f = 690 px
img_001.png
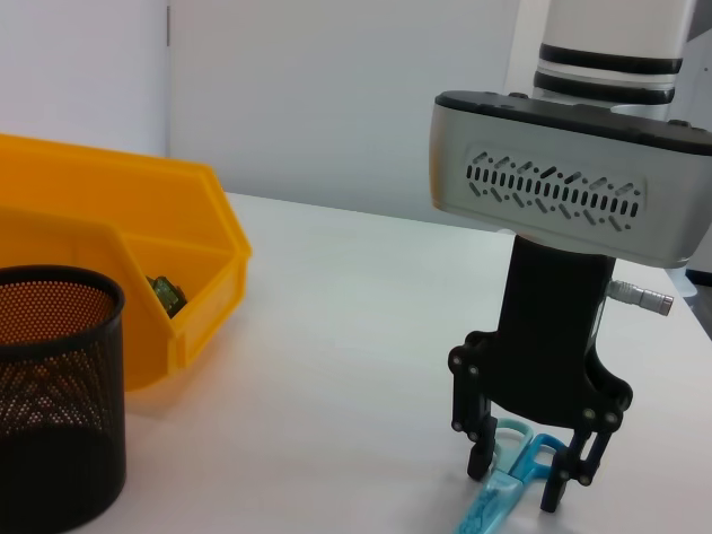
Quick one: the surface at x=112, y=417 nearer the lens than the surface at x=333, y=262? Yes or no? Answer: Yes.
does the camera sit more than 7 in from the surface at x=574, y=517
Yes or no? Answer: Yes.
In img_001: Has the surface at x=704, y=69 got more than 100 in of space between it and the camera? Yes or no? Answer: No.
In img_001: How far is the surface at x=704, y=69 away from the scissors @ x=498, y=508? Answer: They're about 72.8 in apart.
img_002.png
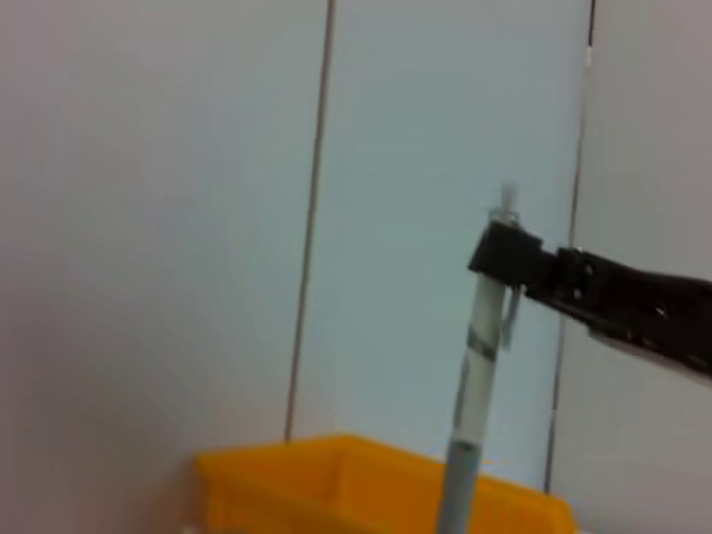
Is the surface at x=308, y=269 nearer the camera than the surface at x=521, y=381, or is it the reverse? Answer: The surface at x=308, y=269 is in front.
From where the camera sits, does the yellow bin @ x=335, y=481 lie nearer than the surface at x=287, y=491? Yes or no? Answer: No.
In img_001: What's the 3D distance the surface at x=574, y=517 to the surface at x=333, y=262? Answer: Approximately 13.7 in.
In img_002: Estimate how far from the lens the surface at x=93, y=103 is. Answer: 14.9 in.
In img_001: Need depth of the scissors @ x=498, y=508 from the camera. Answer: 14.3 in or so.
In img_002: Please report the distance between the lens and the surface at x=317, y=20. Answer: Looks like 19.0 in.
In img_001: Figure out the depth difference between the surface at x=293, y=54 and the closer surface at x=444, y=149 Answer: Depth difference is 20.7 in.
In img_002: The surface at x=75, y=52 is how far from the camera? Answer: About 14.6 in.
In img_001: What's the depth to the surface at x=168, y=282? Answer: Approximately 19.3 in.
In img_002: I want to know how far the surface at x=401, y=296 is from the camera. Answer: About 22.5 in.
